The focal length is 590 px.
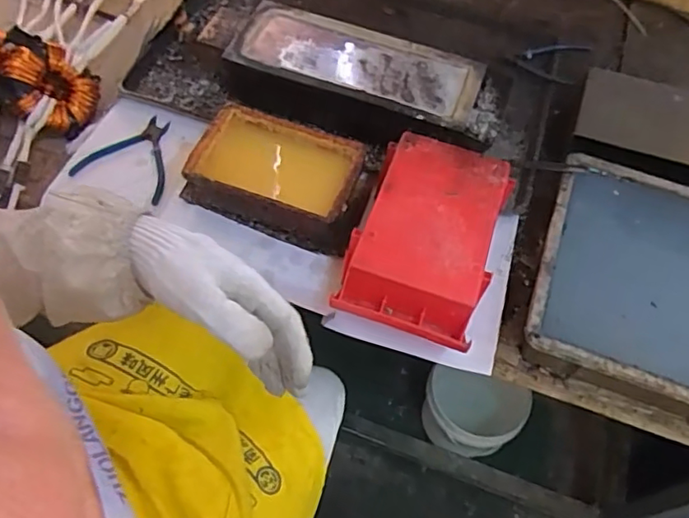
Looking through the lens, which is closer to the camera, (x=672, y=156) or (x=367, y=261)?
(x=367, y=261)

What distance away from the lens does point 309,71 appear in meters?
0.795

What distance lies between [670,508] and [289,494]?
0.688m

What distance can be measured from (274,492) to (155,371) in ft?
0.620

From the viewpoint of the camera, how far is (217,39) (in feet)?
2.737

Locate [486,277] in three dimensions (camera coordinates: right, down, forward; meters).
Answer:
(0.147, 0.019, 0.605)

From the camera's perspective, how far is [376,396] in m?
1.493

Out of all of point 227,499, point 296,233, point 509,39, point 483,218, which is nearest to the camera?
point 227,499

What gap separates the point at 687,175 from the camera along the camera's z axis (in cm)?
76.0

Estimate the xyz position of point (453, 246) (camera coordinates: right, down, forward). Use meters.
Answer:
(0.115, -0.013, 0.620)

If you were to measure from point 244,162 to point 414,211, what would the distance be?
0.268 metres

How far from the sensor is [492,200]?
2.174 feet

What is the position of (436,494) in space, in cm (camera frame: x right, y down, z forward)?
(21.0, 53.7, 134.1)

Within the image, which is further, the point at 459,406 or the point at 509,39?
the point at 459,406

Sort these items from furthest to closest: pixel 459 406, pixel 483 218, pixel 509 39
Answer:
pixel 459 406, pixel 509 39, pixel 483 218

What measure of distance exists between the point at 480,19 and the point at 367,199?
0.423 m

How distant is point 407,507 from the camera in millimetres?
1323

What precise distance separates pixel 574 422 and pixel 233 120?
1.142 m

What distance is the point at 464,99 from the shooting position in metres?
0.781

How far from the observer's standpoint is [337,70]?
31.51 inches

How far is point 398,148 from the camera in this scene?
68.6cm

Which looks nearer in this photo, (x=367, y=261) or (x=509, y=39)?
(x=367, y=261)

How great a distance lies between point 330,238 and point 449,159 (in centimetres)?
17.3
